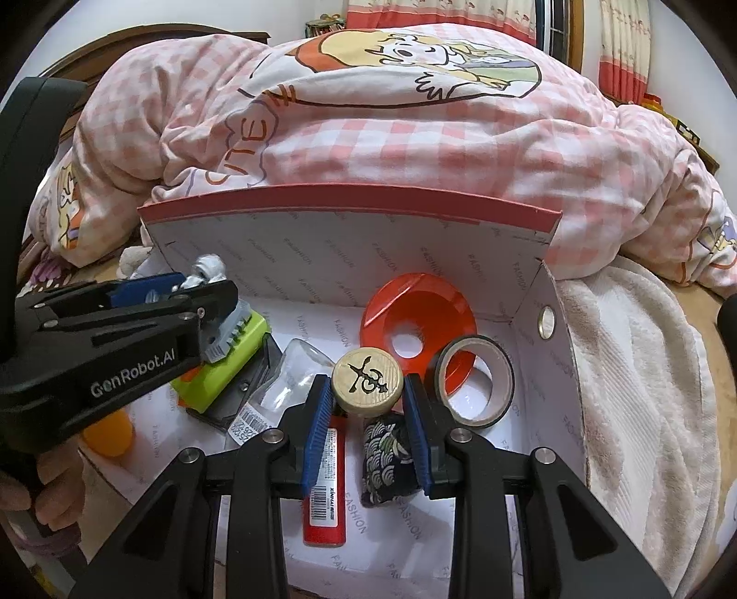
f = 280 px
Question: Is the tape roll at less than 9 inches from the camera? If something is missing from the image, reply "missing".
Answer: yes

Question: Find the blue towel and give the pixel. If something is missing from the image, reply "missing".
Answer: missing

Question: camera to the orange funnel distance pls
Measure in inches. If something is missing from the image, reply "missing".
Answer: 6.1 inches

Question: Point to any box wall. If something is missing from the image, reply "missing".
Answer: [350, 258]

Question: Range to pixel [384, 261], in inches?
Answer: 6.3 inches

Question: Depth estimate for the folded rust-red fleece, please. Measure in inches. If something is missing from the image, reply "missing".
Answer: missing

